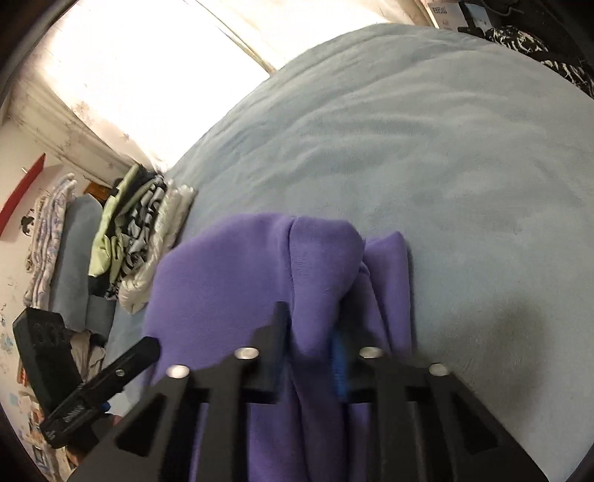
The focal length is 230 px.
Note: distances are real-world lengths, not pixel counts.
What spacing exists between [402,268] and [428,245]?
0.117 feet

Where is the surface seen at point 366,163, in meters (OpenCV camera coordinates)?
(0.075, -0.109, 0.260)

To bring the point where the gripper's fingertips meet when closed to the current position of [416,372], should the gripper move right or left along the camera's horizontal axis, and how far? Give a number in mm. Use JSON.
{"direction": "right", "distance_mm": 39}

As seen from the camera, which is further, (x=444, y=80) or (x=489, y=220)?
(x=444, y=80)

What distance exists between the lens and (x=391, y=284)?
165 mm

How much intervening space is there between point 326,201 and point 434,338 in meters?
0.193

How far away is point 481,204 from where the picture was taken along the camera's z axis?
15.9 centimetres

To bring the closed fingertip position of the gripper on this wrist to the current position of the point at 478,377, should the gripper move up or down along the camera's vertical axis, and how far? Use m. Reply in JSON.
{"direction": "down", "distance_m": 0.053}

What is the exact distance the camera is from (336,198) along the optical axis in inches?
10.44

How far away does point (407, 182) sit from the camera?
0.216m

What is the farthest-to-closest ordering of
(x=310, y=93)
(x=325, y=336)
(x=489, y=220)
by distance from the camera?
(x=310, y=93), (x=489, y=220), (x=325, y=336)

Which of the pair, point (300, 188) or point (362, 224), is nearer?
point (362, 224)

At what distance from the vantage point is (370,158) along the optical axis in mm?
259

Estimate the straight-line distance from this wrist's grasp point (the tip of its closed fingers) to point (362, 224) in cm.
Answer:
13.1

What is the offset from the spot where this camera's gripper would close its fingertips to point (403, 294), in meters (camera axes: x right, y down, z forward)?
(0.073, -0.004, 0.032)

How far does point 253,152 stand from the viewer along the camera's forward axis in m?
0.471

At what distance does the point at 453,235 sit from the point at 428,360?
105mm

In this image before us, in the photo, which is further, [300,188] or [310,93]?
[310,93]

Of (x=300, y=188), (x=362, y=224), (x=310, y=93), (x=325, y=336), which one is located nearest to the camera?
(x=325, y=336)

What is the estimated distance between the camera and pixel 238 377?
68 mm

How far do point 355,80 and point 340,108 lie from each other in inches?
4.51

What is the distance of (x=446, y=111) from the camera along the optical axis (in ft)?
0.715

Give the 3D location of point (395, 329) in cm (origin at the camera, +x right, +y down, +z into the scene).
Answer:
(6.5, 5.6, 15.0)

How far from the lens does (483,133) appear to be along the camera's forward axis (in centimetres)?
17.7

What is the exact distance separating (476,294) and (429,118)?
0.751 feet

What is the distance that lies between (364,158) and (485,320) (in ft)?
0.749

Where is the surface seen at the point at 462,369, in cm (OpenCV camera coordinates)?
(11.4, 8.5, 12.0)
